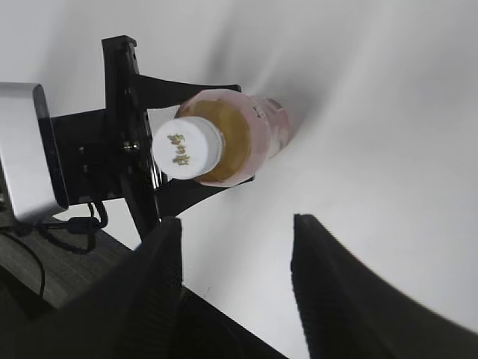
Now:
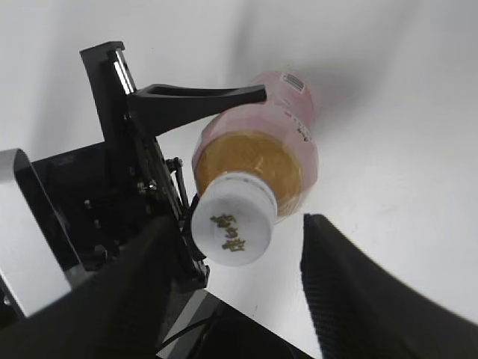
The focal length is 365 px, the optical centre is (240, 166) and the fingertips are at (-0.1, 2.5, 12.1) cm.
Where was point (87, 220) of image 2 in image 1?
[78, 165]
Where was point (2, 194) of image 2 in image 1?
[20, 107]
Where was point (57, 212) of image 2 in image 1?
[58, 151]
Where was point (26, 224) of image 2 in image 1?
[34, 148]
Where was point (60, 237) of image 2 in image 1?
[57, 173]
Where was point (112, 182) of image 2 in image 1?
[104, 136]
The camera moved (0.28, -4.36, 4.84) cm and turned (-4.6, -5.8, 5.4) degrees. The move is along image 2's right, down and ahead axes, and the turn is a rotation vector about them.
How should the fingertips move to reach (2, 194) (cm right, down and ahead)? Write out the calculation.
In image 1: (20, 107)
Lens distortion: small
With the camera's turn undone = (20, 107) rotated by (4.6, 5.8, -5.4) degrees = (59, 99)
Parallax in y = 99 - 194 = -95 px
Pixels from centre = 99 - 166 = -67 px
Depth = (focal length * move down - pixels from centre * move ahead) / parallax = (365 * (-4.36) - (-67) * 4.84) / (-95) = (-1591.4 - (-324.28)) / (-95) = -1267.12 / (-95) = 13.3 cm
Right of the camera = (x - centre x) * depth / focal length = (2 - 240) * 13.3 / 365 = -8.7 cm
Down from the camera = (y - centre y) * depth / focal length = (194 - 166) * 13.3 / 365 = 1.0 cm
Offset = (right, down, depth) - fingertips = (-8.7, 1.0, 13.3) - (-0.1, 2.5, 12.1) = (-8.6, -1.5, 1.2) cm
If I closed now, would that point be between the fingertips? no
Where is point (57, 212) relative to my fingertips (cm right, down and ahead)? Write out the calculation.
In image 1: (58, 151)
Lens distortion: small
With the camera's turn undone = (58, 151) rotated by (4.6, 5.8, -5.4) degrees = (99, 138)
Parallax in y = 138 - 212 = -74 px
Pixels from centre = 138 - 166 = -28 px
Depth = (focal length * move down - pixels from centre * move ahead) / parallax = (365 * (-4.36) - (-28) * 4.84) / (-74) = (-1591.4 - (-135.52)) / (-74) = -1455.88 / (-74) = 19.7 cm
Right of the camera = (x - centre x) * depth / focal length = (57 - 240) * 19.7 / 365 = -9.9 cm
Down from the camera = (y - centre y) * depth / focal length = (212 - 166) * 19.7 / 365 = 2.5 cm
Offset = (right, down, depth) - fingertips = (-9.9, 2.5, 19.7) - (-0.1, 2.5, 12.1) = (-9.8, 0.0, 7.6) cm
If I closed now, would that point be between the fingertips? no
